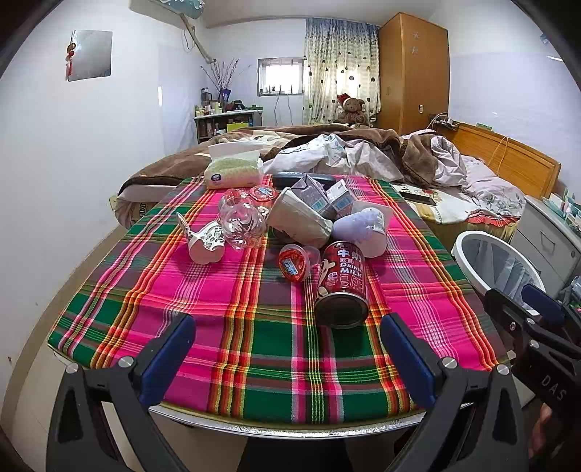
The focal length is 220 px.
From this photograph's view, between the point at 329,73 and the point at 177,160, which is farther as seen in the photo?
the point at 329,73

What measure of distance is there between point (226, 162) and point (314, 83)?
7.905 ft

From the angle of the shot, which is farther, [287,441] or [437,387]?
[287,441]

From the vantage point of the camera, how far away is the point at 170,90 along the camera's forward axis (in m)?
1.491

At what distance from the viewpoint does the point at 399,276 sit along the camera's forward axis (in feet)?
0.863

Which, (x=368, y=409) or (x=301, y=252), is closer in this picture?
(x=368, y=409)

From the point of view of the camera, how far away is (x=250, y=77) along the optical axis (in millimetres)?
2116

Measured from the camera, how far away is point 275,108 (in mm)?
2365

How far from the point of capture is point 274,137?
1.371 m

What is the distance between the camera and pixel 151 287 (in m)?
0.244

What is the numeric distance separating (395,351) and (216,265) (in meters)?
0.246

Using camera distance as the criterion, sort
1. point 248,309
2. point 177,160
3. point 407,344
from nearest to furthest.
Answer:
point 407,344
point 248,309
point 177,160

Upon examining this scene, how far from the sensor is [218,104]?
2118 millimetres

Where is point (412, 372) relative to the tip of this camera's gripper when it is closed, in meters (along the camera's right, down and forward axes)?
(0.050, 0.014, -0.061)

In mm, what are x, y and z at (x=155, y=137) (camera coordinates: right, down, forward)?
(-1128, -972, 1488)

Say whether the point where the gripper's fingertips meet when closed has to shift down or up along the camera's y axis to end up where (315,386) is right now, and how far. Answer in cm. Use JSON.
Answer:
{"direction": "down", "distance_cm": 7.5}

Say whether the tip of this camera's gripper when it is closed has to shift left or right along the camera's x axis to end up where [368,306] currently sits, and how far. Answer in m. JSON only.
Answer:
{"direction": "right", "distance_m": 0.071}

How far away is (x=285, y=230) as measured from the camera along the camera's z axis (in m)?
0.290

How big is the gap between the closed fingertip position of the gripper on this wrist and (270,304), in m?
0.105

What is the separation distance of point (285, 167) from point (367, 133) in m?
0.537

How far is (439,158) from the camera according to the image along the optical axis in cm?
88.8

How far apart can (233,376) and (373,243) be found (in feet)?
0.725

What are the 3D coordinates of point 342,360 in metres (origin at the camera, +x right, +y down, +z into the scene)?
(0.048, 0.096, 0.176)

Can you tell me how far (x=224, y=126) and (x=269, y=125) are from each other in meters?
0.566

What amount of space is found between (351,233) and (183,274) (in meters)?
0.212

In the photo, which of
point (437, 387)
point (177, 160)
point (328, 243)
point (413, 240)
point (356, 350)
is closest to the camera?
point (437, 387)

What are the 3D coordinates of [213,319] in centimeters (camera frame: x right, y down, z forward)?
(-7.4, 6.9, 20.8)
